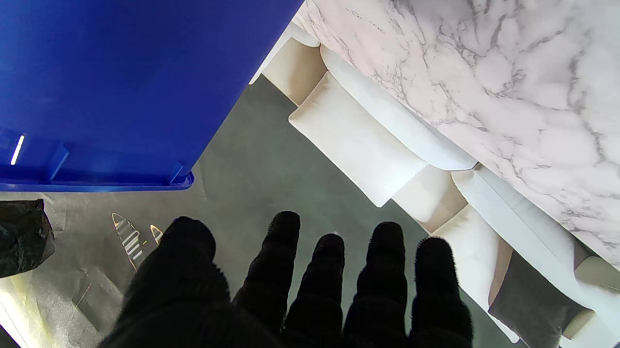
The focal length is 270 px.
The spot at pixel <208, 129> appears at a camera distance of 8.3 in.
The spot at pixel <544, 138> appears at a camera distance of 9.5 in.
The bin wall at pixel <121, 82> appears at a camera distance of 5.1 in.
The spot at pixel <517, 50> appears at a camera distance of 7.3 in.
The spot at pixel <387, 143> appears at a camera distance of 23.8 in.
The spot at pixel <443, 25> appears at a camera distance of 8.5 in.
